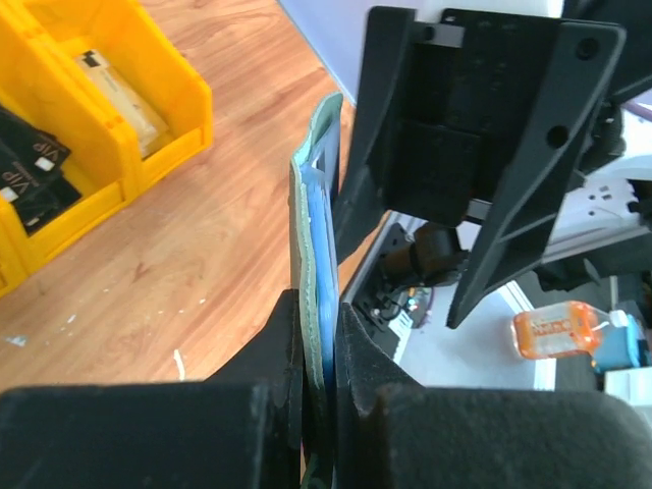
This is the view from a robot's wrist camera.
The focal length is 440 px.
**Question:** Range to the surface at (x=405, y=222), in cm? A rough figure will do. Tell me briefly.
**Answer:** About 76 centimetres from the camera.

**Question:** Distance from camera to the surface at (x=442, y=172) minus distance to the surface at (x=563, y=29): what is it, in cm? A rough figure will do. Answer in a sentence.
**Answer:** The surface at (x=442, y=172) is farther by 5 centimetres.

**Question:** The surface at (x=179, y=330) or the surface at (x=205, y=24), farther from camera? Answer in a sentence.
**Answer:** The surface at (x=205, y=24) is the more distant one.

